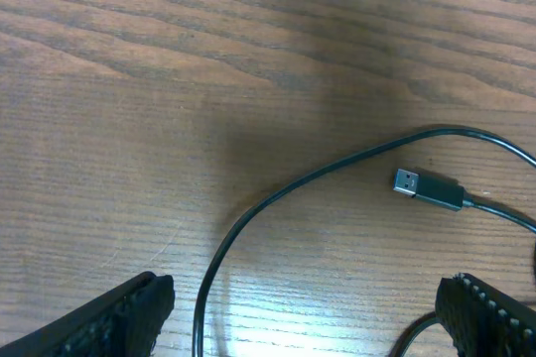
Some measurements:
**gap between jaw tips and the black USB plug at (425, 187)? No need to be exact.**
5 inches.

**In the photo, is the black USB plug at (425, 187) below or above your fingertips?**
Above.

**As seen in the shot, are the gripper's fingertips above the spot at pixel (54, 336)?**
Yes.

